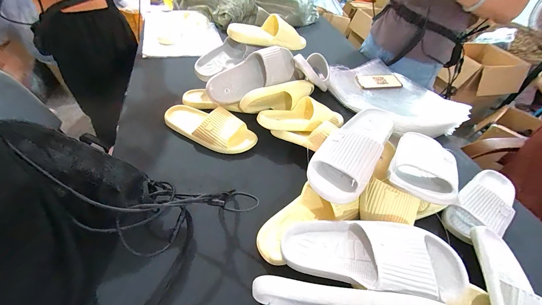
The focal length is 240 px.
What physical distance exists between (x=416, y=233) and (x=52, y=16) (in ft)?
3.92

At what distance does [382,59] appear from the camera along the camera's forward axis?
3.195 ft

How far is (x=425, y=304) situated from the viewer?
0.28 metres

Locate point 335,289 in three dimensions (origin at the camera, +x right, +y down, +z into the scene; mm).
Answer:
(86, 183, 316)

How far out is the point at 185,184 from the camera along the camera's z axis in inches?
22.07

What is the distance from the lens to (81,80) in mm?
914

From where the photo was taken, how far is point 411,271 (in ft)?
1.03

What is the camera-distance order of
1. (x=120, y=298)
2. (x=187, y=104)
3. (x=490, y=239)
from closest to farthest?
(x=120, y=298), (x=490, y=239), (x=187, y=104)

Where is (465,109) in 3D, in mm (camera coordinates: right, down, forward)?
(610, -135, 739)

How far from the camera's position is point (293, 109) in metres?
0.69

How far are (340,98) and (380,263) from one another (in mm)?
594

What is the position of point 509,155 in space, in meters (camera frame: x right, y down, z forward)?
(1.077, 0.016, 1.068)

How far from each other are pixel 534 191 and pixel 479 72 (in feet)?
3.58

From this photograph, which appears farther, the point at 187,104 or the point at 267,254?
the point at 187,104

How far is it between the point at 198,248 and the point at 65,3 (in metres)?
0.92

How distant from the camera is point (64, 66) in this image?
0.88 meters

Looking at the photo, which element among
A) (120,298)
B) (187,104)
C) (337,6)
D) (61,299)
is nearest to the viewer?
(61,299)

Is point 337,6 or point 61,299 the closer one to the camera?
point 61,299

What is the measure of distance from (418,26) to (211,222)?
952 mm

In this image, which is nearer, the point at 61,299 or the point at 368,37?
the point at 61,299

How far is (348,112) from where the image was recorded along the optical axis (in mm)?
777

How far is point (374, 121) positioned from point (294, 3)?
0.99 m

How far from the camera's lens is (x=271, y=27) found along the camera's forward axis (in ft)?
2.38
